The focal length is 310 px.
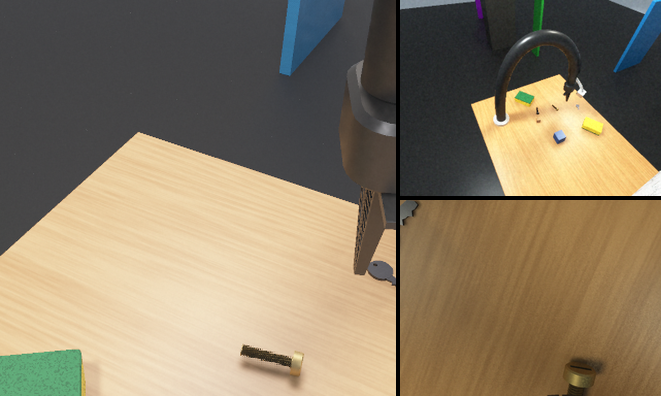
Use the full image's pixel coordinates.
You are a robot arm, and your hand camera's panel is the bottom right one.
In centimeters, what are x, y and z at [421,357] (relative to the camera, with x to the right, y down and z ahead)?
(-6.9, 3.8, 19.8)

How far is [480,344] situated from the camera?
19.6 cm

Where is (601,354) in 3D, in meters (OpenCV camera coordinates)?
(0.044, 0.035, 0.196)

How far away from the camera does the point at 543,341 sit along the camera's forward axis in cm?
19.5

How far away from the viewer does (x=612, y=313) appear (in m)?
0.190

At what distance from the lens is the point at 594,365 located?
0.198 metres

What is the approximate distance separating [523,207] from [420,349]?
0.356 ft

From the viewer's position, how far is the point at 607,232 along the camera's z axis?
0.180m

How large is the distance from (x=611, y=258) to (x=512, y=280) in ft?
0.195

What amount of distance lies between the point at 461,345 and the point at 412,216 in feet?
0.269

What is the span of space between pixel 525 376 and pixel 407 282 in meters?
0.094

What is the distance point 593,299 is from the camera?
0.189 metres

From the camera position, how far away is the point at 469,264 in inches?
7.29

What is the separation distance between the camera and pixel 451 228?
181mm
